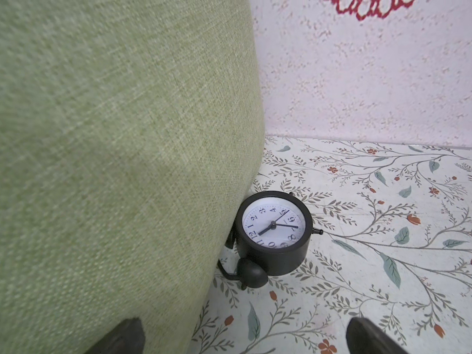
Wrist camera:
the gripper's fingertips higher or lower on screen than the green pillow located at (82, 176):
Lower
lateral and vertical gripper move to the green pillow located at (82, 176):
Left by 0.061 metres / up by 0.058 metres
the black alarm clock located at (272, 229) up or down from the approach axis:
Down
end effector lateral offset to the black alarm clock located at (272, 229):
Right by 0.024 metres
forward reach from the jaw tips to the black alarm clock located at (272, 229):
0.154 metres
